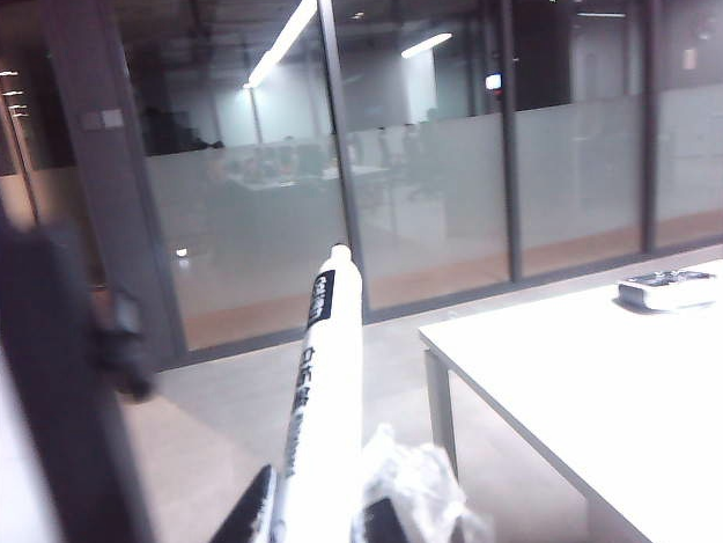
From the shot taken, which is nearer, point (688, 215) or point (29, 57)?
point (29, 57)

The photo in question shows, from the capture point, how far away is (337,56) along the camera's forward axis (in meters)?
2.693

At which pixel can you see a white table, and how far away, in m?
[595,389], 0.788 m

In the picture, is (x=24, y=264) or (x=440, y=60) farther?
(x=440, y=60)

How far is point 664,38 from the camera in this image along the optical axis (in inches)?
127.69

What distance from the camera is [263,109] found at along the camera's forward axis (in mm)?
2645

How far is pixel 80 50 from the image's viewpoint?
230.9 cm

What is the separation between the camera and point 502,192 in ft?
10.408

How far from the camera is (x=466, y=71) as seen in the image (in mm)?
2948

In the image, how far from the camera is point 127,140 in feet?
8.007

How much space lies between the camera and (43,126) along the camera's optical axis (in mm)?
2384

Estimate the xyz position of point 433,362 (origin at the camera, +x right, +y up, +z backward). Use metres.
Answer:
(0.149, -0.190, -1.093)

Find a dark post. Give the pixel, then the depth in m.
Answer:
(53, 401), 0.211 m

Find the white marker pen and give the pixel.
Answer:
[323, 389]

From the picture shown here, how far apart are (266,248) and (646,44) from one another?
2.627m

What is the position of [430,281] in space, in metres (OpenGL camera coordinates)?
(0.419, -0.063, -3.165)

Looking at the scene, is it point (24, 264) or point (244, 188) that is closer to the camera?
point (24, 264)

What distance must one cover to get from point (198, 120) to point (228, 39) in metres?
0.412

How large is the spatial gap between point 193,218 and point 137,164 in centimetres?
35.0

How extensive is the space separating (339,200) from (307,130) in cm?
40.6
